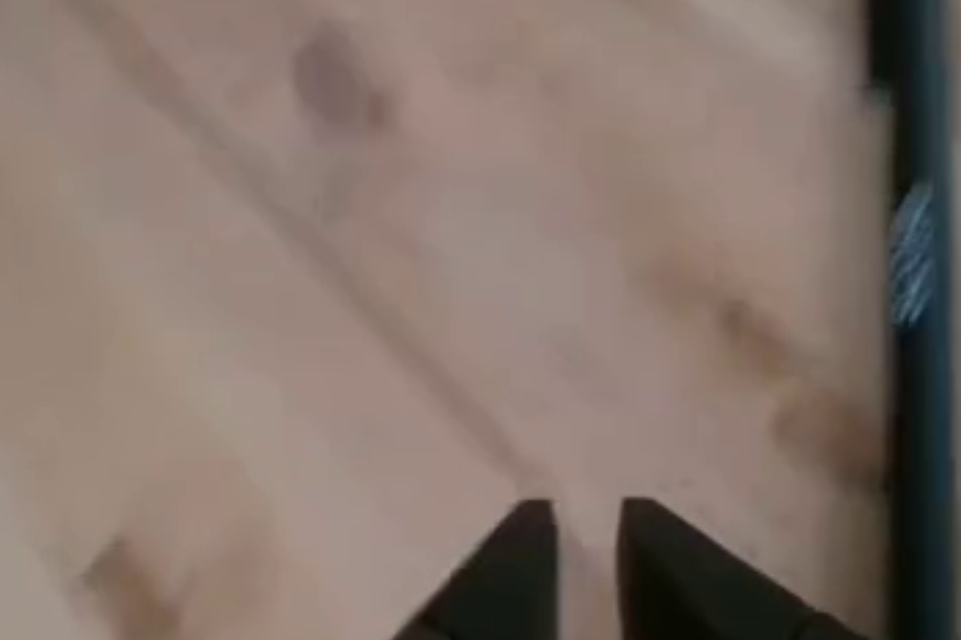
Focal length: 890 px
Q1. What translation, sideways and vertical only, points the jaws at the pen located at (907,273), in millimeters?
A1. Right by 51mm / up by 23mm

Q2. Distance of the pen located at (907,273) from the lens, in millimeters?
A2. 139mm

